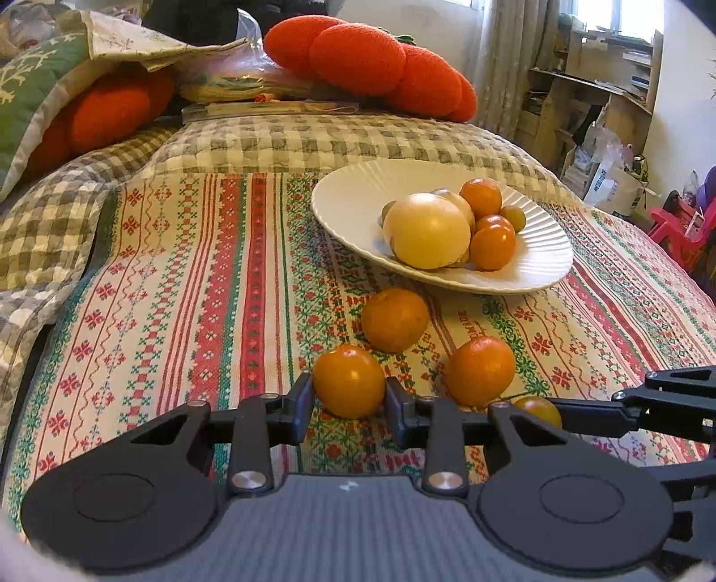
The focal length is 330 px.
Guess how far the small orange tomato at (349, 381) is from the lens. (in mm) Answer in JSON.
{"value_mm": 139}
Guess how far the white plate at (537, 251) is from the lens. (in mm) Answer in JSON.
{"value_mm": 238}
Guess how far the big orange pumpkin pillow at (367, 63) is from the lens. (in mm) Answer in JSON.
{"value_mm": 351}
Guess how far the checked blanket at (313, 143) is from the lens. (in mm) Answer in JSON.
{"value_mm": 314}
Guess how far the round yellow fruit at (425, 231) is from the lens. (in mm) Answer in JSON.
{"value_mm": 187}
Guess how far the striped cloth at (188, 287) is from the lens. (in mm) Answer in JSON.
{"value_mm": 227}
